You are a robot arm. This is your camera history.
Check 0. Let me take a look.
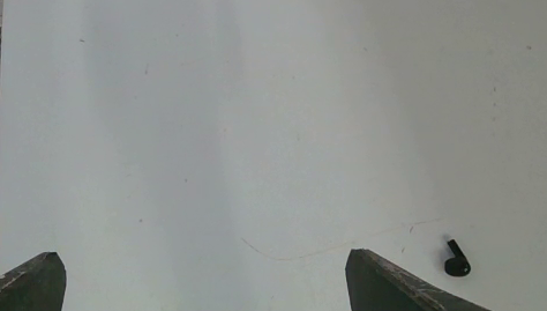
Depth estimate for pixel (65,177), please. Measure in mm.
458 mm
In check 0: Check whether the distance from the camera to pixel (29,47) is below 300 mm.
No
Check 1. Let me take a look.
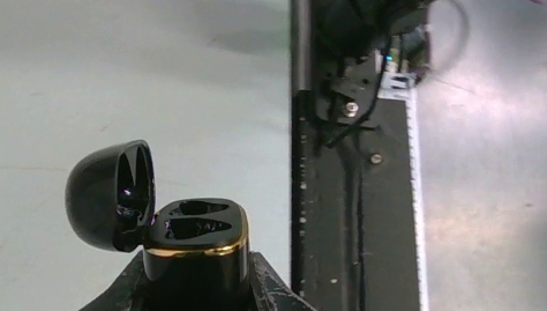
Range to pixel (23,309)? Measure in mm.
352 mm
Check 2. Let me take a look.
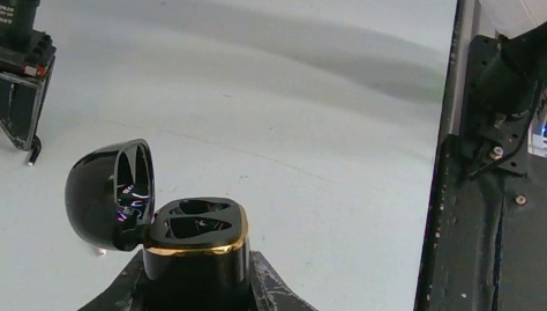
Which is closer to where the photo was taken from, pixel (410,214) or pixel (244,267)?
Pixel (244,267)
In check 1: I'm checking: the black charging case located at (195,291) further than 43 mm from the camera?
Yes
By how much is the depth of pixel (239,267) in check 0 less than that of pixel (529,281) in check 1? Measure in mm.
119 mm
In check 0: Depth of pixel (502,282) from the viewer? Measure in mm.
396 mm
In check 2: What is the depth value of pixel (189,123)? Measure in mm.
526 mm
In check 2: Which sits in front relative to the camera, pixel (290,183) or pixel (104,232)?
Pixel (104,232)
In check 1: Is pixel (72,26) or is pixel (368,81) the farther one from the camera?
Pixel (368,81)
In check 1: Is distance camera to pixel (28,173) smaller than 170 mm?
No
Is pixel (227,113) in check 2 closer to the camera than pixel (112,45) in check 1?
No
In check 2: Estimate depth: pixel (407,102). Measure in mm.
596 mm
